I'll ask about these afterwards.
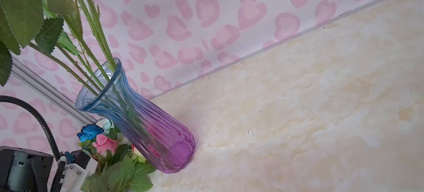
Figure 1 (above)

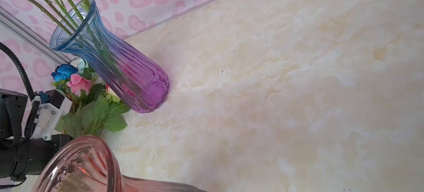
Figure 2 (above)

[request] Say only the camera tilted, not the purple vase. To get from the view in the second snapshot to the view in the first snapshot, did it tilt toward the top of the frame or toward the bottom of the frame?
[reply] Toward the top of the frame
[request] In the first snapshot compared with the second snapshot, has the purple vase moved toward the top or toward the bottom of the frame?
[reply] Toward the bottom
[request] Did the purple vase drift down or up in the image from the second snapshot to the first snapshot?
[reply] Down
